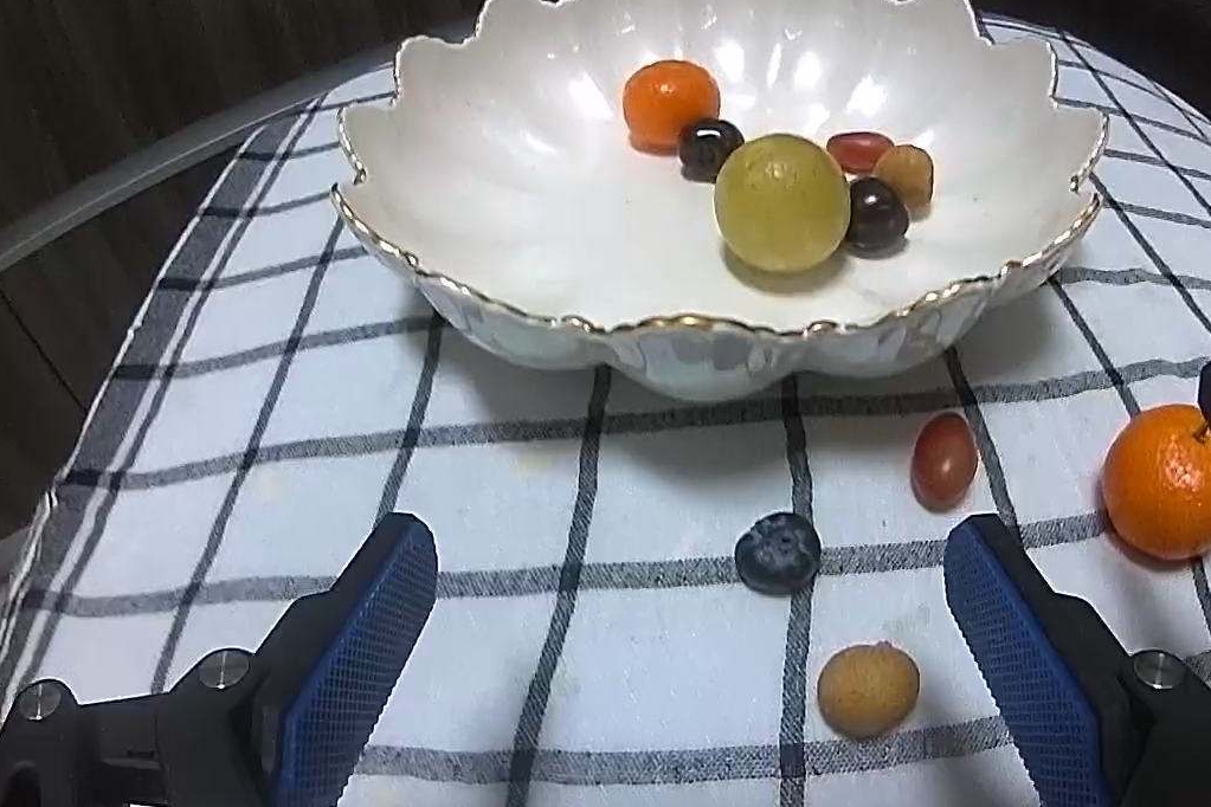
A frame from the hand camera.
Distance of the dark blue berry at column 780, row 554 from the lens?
17.5 cm
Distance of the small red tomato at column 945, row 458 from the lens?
19.1 cm
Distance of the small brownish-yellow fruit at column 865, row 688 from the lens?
14.2 cm
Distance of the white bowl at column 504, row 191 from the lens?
30.2 cm
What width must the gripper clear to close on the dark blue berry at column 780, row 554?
2.2 cm
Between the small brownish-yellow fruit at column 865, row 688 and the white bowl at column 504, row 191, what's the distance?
24.1 cm
